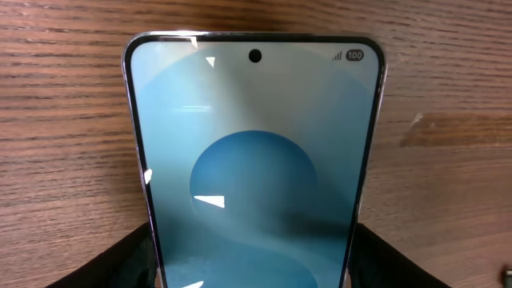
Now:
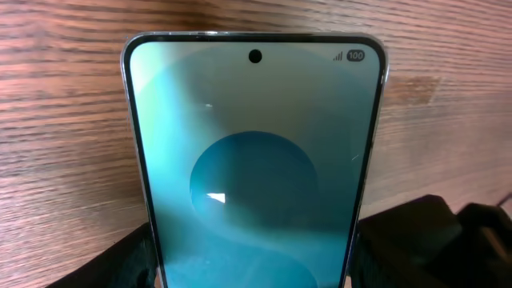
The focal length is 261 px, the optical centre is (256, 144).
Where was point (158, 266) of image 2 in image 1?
on the gripper
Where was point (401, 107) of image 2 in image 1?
[486, 146]
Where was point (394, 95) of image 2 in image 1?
[479, 134]
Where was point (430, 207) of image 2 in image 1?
moved
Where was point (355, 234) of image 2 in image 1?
on the gripper
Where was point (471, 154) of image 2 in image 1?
out of view
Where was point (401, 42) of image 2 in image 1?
[492, 80]
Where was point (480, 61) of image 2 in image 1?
out of view
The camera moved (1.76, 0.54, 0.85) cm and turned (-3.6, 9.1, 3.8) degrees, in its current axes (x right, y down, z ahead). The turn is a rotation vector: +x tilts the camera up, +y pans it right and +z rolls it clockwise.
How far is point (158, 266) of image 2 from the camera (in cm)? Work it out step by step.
Match in image 1: it moves with the camera, so can't triangulate
Depth by eye ~ 9.3 cm
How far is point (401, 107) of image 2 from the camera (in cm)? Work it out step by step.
Match in image 1: (486, 146)
Lens distortion: small
Corrected for the turn = (486, 146) rotated by (3.6, -9.1, -3.8) degrees = (421, 118)
Parallax in x = 421 - 401 = 20 px
Pixels from centre = 421 - 256 = 165 px
Depth = (focal length * move right - pixels from centre * move ahead) / parallax = (261 * 1.76 - 165 * 0.85) / 20 = (459.36 - 140.25) / 20 = 319.11 / 20 = 16.0 cm
